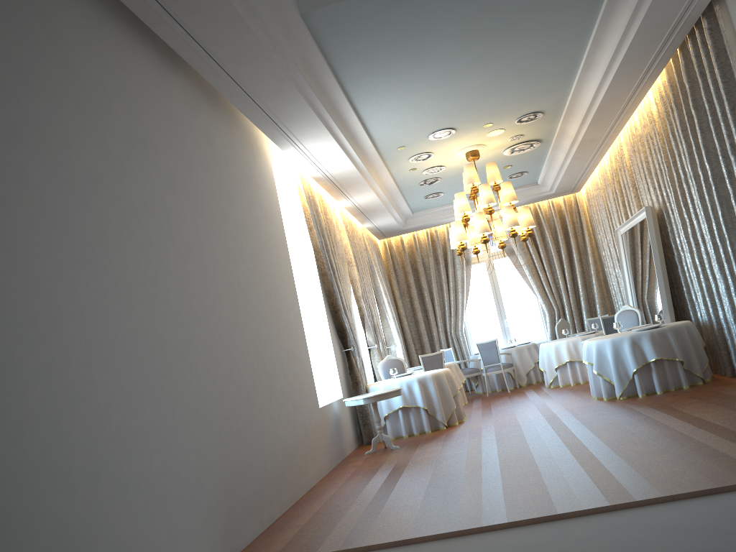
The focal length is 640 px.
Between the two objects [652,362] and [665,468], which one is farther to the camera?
[652,362]

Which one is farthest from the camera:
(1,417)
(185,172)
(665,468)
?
(185,172)

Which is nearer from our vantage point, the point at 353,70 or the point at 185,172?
the point at 185,172

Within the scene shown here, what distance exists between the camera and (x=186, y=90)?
19.6ft

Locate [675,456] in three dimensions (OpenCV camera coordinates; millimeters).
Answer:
(2394, 1409, 4967)

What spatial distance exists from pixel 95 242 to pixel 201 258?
154cm

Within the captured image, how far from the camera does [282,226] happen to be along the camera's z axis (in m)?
8.21

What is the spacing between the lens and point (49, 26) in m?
3.96

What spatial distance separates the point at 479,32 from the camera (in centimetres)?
669

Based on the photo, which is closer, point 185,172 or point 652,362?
point 185,172

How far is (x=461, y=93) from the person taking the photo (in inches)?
324

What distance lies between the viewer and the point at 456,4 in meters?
6.04

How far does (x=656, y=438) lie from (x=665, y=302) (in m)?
4.31

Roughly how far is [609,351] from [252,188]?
207 inches

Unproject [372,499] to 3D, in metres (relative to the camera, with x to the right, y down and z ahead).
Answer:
(0.04, 2.01, 5.71)

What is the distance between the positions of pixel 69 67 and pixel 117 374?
77.9 inches

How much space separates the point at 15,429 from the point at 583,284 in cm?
1372

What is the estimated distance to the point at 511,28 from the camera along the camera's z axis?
6749 millimetres

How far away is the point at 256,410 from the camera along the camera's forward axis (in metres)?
5.86

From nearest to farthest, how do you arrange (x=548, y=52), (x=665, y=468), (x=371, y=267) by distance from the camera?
(x=665, y=468) < (x=548, y=52) < (x=371, y=267)

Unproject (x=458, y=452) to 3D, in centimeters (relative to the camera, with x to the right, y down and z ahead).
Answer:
(102, 199, 720)

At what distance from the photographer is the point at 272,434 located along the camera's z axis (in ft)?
20.1

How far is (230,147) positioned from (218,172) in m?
0.63
